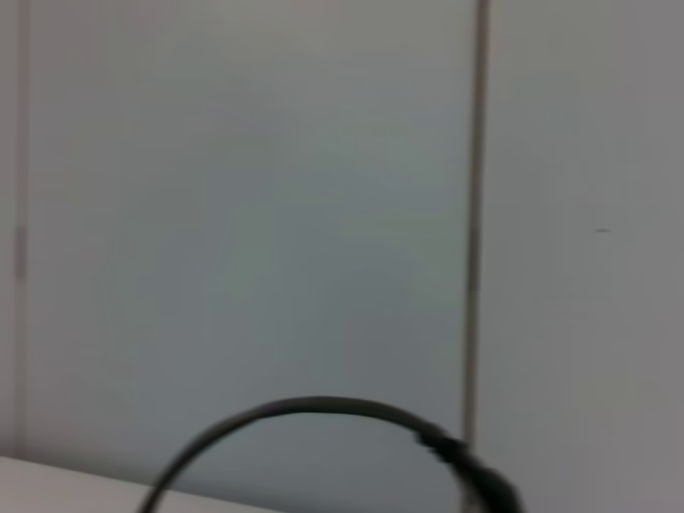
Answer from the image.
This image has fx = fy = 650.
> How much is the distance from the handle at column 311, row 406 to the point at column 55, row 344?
9.3 inches.
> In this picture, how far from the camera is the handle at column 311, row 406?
18.4 inches.
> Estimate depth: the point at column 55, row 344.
21.5 inches.
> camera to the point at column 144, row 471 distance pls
20.6 inches.
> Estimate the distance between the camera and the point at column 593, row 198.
15.6 inches.
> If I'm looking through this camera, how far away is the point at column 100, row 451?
21.2 inches.
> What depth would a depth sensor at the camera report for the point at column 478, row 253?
16.6 inches.
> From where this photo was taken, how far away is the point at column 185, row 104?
19.3 inches.
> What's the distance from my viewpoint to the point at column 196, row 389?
19.8 inches.
